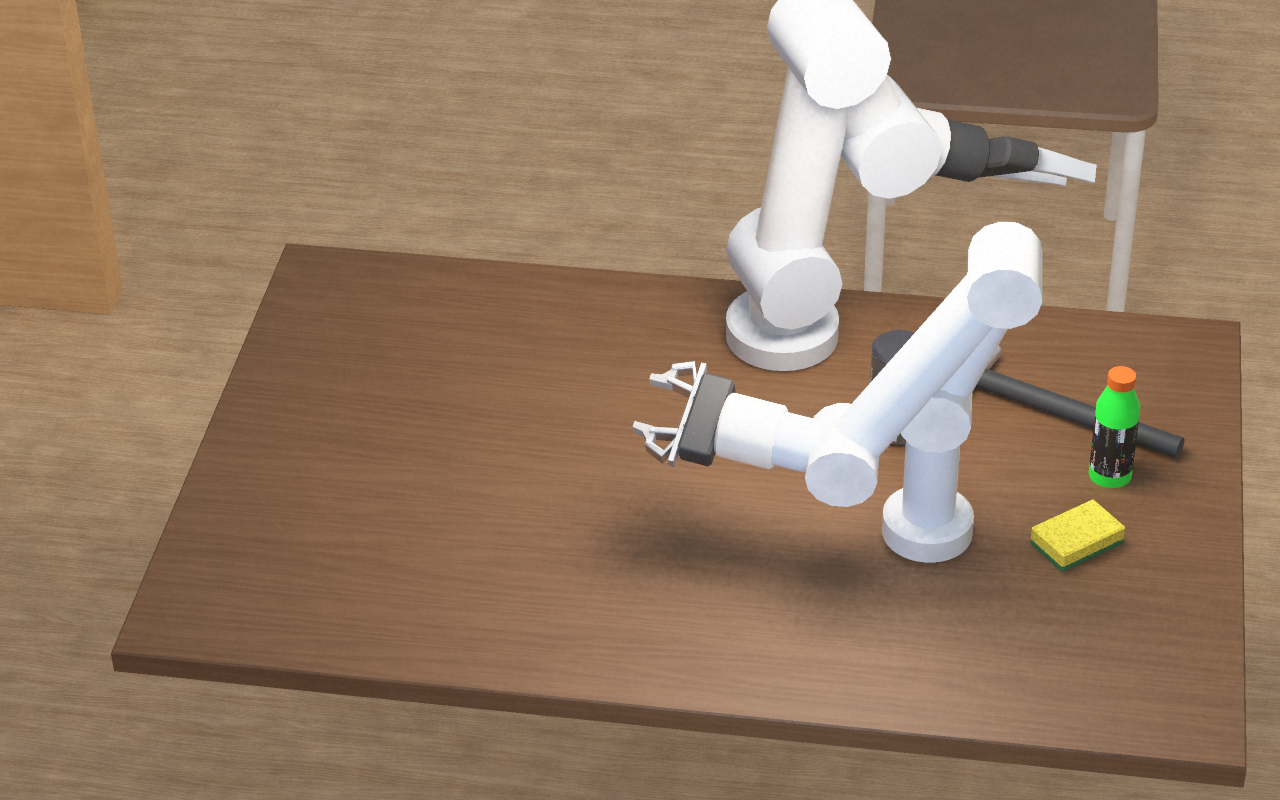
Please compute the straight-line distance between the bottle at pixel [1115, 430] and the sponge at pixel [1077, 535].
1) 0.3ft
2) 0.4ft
2)
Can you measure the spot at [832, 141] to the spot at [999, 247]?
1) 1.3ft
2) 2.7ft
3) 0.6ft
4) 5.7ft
1)
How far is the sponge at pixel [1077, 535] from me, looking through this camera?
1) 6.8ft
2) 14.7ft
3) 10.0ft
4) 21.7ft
3)
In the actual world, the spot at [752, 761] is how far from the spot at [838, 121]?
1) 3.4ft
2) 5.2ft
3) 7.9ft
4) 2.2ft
1)
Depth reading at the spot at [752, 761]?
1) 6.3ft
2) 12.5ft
2)
